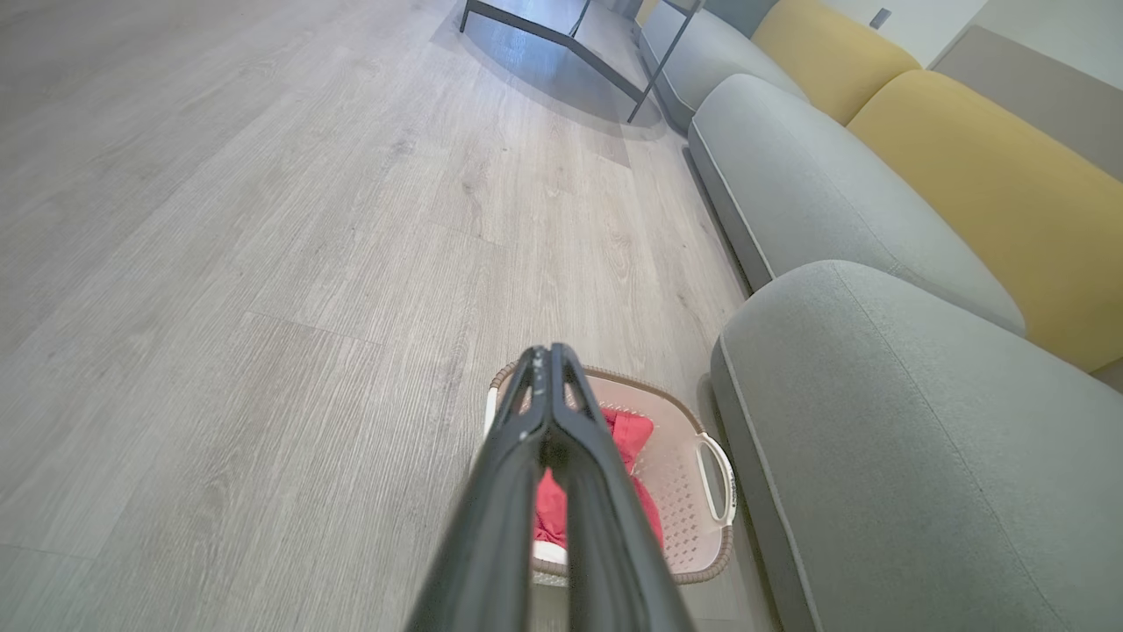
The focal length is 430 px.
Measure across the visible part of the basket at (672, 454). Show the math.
Real size ≈ 22.9 cm
Edges: (641, 382), (722, 570)
Apparent size = sqrt((722 - 641)^2 + (570 - 382)^2) = 205 px
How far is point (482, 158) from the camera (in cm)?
105.8
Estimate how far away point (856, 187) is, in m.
0.990
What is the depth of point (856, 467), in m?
0.501
